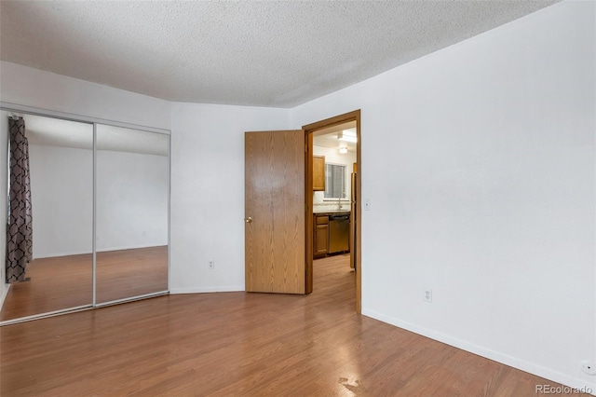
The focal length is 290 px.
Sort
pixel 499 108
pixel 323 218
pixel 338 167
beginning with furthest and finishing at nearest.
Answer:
pixel 338 167 → pixel 323 218 → pixel 499 108

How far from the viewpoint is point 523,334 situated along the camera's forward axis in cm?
200

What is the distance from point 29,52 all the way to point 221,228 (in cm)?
253

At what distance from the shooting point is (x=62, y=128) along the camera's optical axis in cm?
307

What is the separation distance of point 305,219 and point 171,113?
2255 mm

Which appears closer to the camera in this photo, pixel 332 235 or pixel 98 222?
pixel 98 222

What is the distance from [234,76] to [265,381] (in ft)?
9.06

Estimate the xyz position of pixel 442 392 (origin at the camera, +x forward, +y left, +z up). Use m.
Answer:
(1.75, -0.89, -1.19)

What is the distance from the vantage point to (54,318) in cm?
290

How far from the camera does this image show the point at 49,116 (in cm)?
296

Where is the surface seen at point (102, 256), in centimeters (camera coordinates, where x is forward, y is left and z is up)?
(333, 226, -68)

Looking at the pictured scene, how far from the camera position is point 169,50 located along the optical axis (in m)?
2.47

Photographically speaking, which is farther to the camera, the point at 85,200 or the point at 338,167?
the point at 338,167

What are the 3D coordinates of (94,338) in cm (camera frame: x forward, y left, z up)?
(246, 175, -120)

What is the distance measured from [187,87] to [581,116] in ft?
11.4

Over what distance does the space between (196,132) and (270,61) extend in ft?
5.40

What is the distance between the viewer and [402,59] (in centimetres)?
263

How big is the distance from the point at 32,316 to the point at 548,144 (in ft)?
15.4

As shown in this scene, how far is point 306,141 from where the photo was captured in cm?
381

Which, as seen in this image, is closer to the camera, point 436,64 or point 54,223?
point 436,64

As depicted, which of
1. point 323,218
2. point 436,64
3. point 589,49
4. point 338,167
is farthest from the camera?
point 338,167

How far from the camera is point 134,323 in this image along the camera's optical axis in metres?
2.78

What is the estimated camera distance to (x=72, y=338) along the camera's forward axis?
2.46 m
